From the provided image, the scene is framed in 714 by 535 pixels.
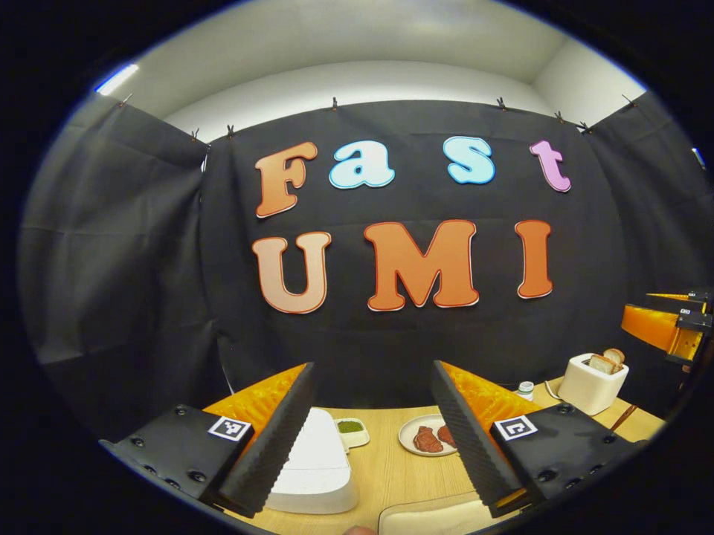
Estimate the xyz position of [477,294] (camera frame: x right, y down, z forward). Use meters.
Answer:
(0.362, 0.092, 0.650)

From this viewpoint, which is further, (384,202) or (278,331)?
(278,331)

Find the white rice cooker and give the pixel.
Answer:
(312, 464)

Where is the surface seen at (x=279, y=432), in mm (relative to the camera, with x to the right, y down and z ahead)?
(-34, 76, 72)

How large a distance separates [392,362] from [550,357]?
22.60 inches

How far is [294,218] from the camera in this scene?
83.0 centimetres

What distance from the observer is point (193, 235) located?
2.792 feet

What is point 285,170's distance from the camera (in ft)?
2.799

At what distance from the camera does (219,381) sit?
0.829 meters

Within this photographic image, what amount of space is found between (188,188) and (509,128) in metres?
1.355

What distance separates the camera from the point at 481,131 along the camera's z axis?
0.647m

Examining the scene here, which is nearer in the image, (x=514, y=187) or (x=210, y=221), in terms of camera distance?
(x=514, y=187)

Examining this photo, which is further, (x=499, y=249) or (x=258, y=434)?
(x=499, y=249)

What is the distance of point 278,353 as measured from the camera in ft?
2.743

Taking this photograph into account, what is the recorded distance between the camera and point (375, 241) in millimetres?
734

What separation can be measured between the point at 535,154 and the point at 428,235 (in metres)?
0.565

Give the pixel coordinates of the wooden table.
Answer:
(394,468)

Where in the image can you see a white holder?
(591, 383)

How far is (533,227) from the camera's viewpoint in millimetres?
601

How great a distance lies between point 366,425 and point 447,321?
446mm
